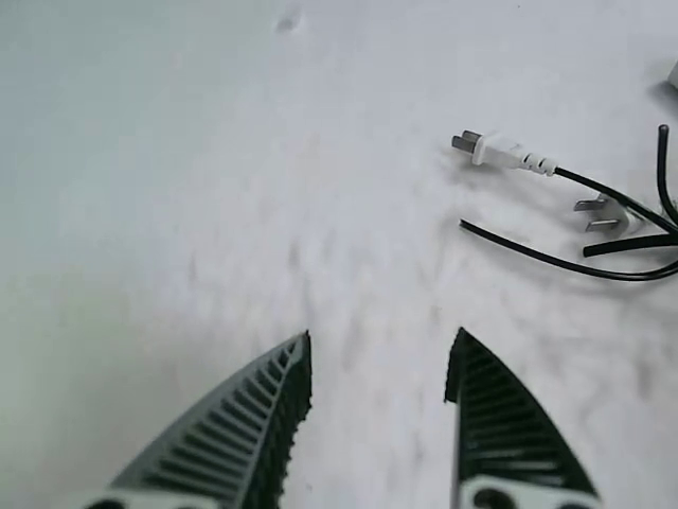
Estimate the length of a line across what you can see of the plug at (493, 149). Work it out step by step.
Real span ~ 4.8 cm
Edge pixels: (451, 143), (547, 158)
Apparent span = sqrt((547 - 451)**2 + (158 - 143)**2) = 97 px
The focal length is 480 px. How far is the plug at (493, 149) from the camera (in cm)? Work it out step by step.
Distance = focal length * real span / apparent span = 480 * 4.8 / 97 = 23.8 cm
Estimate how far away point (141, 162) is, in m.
0.275
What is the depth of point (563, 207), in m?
0.235
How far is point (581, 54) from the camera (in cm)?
28.9
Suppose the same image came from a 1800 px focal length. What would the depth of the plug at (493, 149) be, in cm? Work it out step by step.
Distance = focal length * real span / apparent span = 1800 * 4.8 / 97 = 89.1 cm
